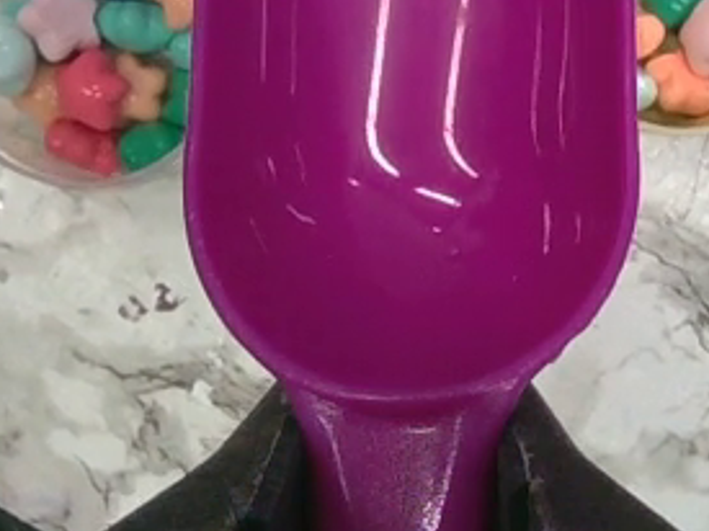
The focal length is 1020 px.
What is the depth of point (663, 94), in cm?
31.7
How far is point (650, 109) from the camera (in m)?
0.33
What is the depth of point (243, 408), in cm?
34.6
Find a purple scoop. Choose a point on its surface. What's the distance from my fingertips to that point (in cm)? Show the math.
Where the fingertips would meet: at (419, 395), depth ≈ 14.9 cm
Purple scoop: at (413, 127), depth ≈ 14.5 cm
Ahead = object depth - fingertip depth = 14.5 - 14.9 = -0.4 cm
Right of the fingertips ≈ -0.1 cm
Down from the fingertips ≈ -3.9 cm
Straight-line distance = sqrt(ahead^2 + right^2 + down^2) = sqrt((-0.4)^2 + (-0.1)^2 + (-3.9)^2) = 3.9 cm
